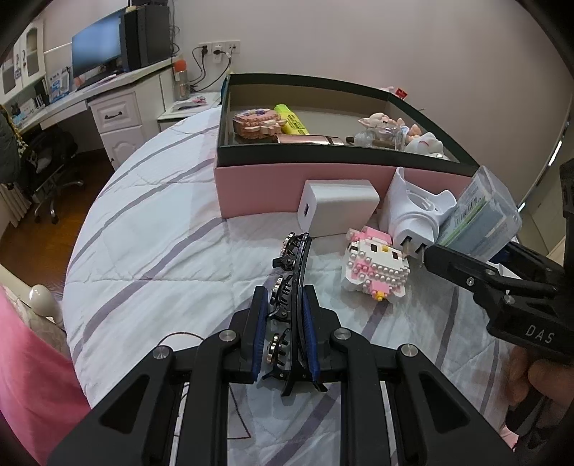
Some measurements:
(1) What's the real length of the white charger block at (333,206), longest dimension?
Solution: 55mm.
(2) How far away from the viewer does the white charger block at (333,206) sit?
Solution: 137mm.
